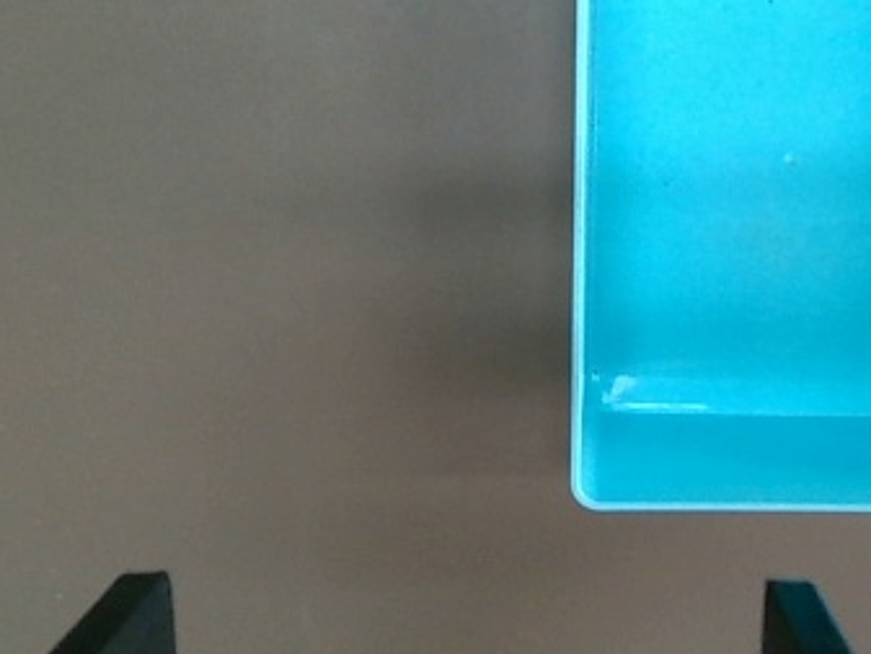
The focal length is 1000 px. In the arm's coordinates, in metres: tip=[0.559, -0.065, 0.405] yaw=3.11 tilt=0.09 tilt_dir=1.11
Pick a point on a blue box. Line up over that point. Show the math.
Blue box: at (851, 29)
Where the gripper would land: (542, 208)
Error right in the image ~ 0.166 m
Error up in the image ~ 0.096 m
Image right, in the arm's axes = (cos(yaw), sin(yaw)) = (cos(3.11), sin(3.11)) = (-1.000, 0.032)
Image up, in the arm's axes = (-sin(yaw), cos(yaw)) = (-0.032, -1.000)
Move = error right * image right + error up * image up = 0.166 * (-1.000, 0.032) + 0.096 * (-0.032, -1.000) = (-0.169, -0.091) m
Goal = tip + move = (0.559, -0.065) + (-0.169, -0.091) = (0.390, -0.156) m
Length of the move = sqrt((-0.169)**2 + (-0.091)**2) = 0.192 m
Lined up already (within 0.02 m)? 0.192 >= 0.02, so no
